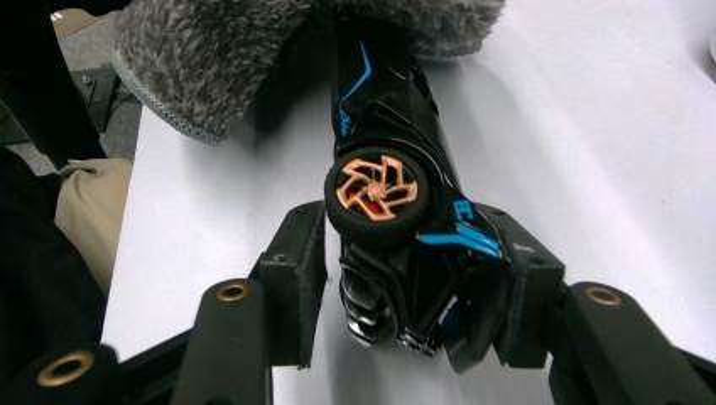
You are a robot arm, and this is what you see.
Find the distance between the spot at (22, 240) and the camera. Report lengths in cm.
Looking through the camera, the spot at (22, 240) is about 21.9 cm away.
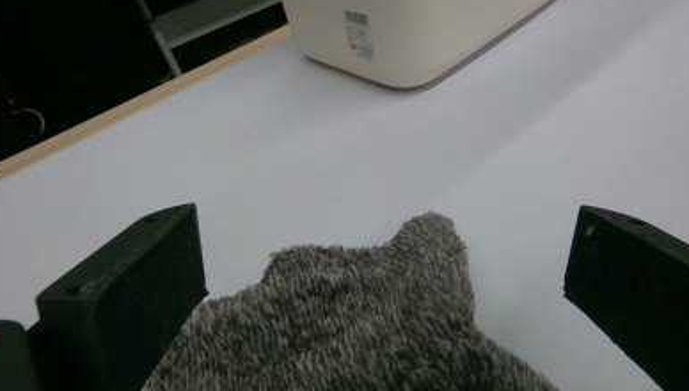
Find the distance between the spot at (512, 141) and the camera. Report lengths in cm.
Looking through the camera, the spot at (512, 141) is about 24.3 cm away.
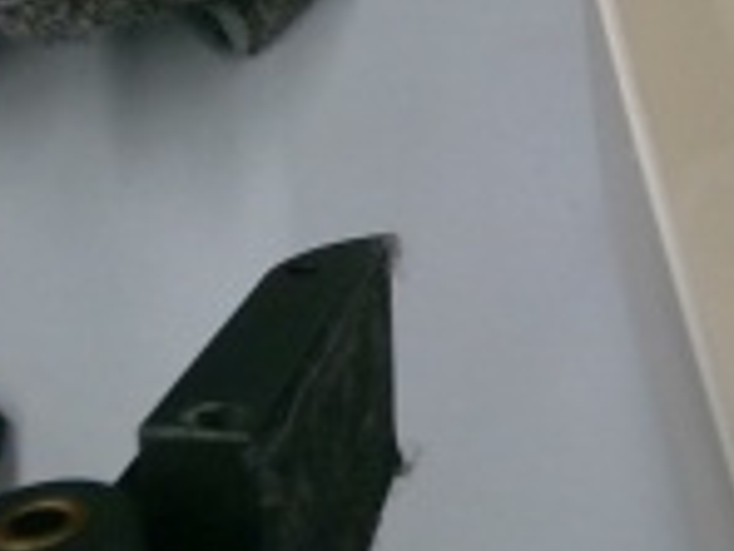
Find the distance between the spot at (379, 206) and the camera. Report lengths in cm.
Looking through the camera, the spot at (379, 206) is about 28.7 cm away.
